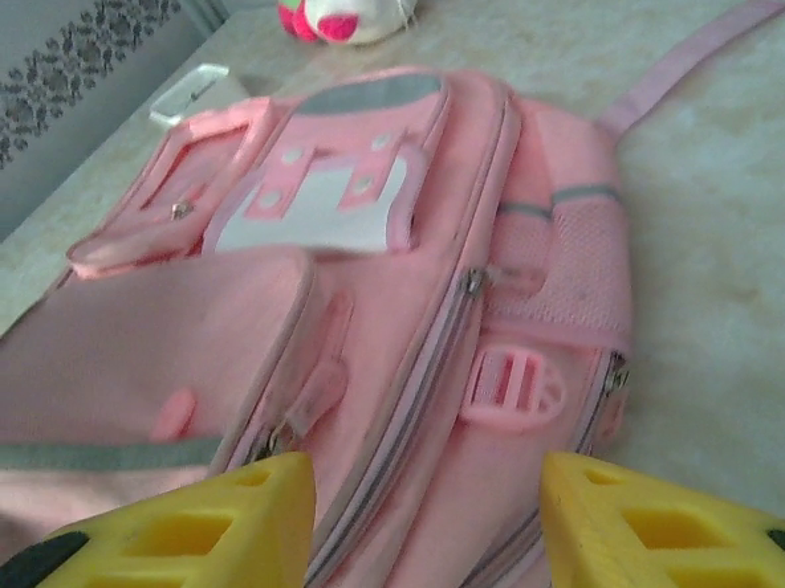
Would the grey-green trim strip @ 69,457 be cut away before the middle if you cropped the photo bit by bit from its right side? no
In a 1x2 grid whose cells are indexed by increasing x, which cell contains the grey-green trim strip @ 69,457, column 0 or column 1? column 0
